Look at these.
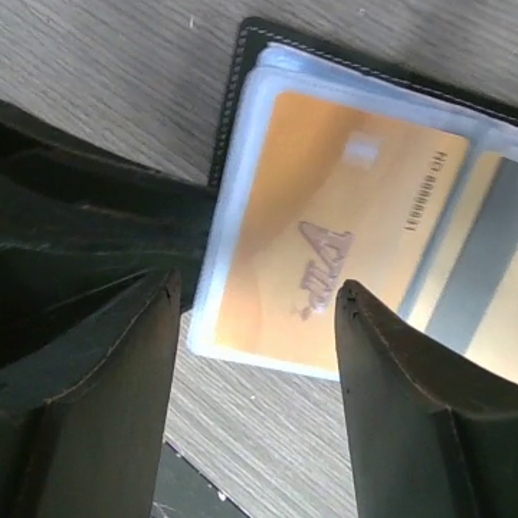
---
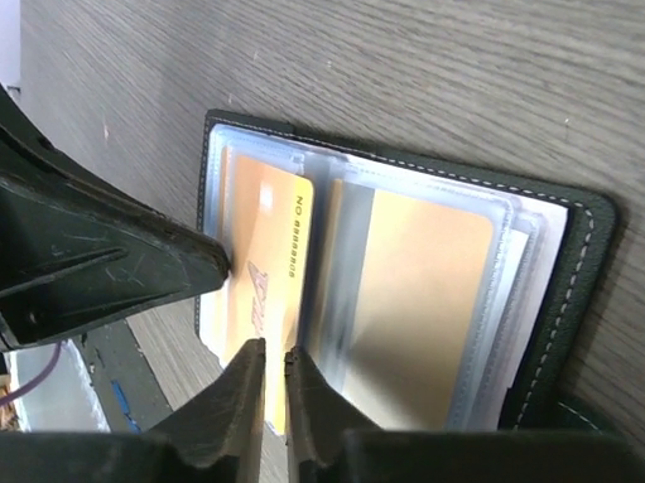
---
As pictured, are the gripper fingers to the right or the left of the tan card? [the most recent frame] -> left
